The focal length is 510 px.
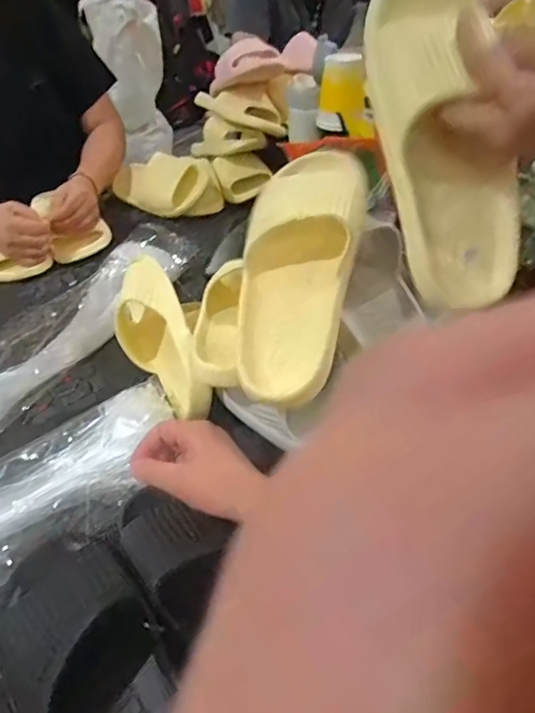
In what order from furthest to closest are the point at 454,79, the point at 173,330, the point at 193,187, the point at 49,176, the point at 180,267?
the point at 49,176
the point at 193,187
the point at 180,267
the point at 173,330
the point at 454,79

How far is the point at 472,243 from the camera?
407mm

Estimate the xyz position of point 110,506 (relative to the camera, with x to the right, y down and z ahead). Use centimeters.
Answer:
(-15.1, 14.3, 48.4)

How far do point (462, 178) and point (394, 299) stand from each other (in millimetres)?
143

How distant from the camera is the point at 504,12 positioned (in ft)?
4.285

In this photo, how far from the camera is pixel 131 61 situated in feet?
7.228

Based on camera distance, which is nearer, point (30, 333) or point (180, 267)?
point (30, 333)

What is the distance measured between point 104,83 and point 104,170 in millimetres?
192

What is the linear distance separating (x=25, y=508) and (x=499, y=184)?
51.2 centimetres

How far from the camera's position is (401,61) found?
36.9 cm

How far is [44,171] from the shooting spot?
3.296 ft

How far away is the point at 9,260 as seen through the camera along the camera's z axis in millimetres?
826

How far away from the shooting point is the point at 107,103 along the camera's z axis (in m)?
1.022

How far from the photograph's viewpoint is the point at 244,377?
17.25 inches

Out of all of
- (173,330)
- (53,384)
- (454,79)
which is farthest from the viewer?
(53,384)

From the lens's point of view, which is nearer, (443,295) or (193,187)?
(443,295)

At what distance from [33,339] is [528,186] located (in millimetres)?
618

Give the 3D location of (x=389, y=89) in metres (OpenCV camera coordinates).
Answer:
(0.093, -0.203, 0.384)

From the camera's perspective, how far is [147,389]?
0.556 metres

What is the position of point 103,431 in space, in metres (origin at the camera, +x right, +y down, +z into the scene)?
(-0.167, 0.076, 0.513)

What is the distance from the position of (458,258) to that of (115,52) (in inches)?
89.62

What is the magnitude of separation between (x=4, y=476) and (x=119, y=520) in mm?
140

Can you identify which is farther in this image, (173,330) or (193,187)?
(193,187)
